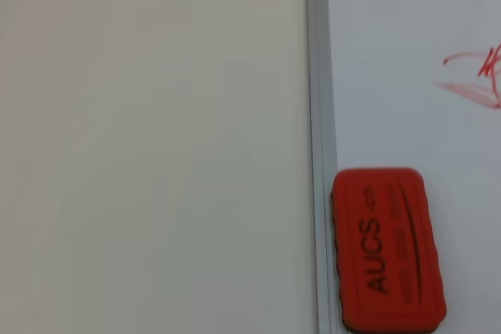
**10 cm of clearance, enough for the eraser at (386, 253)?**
Yep.

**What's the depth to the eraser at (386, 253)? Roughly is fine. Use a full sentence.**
The eraser at (386, 253) lies at roughly 32 cm from the camera.

